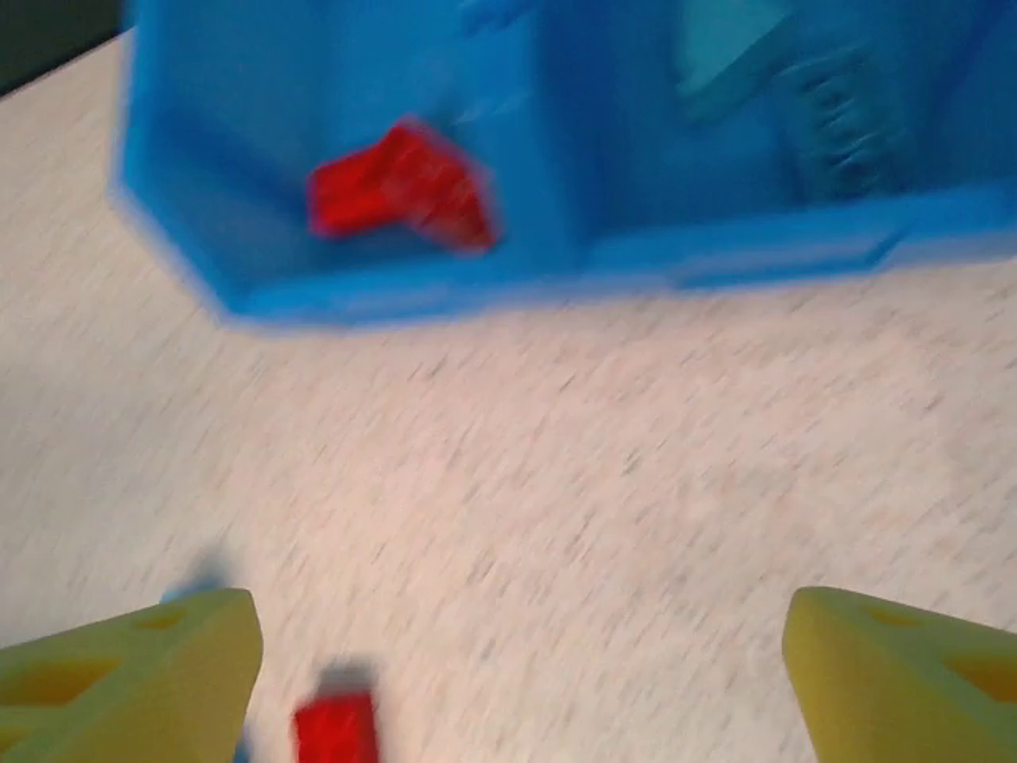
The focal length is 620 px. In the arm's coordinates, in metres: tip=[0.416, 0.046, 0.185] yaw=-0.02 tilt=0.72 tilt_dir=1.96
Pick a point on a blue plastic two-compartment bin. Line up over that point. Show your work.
Blue plastic two-compartment bin: at (715, 247)
Where the gripper would land: (658, 549)
Gap right in the image: about 0.031 m
Gap up in the image: about 0.104 m
Image right, in the arm's axes = (cos(yaw), sin(yaw)) = (cos(-0.02), sin(-0.02)) = (1.000, -0.020)
Image up, in the arm's axes = (-sin(yaw), cos(yaw)) = (0.020, 1.000)
Move = gap right * image right + gap up * image up = 0.031 * (1.000, -0.020) + 0.104 * (0.020, 1.000) = (0.033, 0.103) m
New position = tip + move = (0.416, 0.046) + (0.033, 0.103) = (0.449, 0.149) m
Distance to move = sqrt(0.033^2 + 0.103^2) = 0.108 m
Lined up before moving (within 0.02 m)? 0.108 >= 0.02, so no
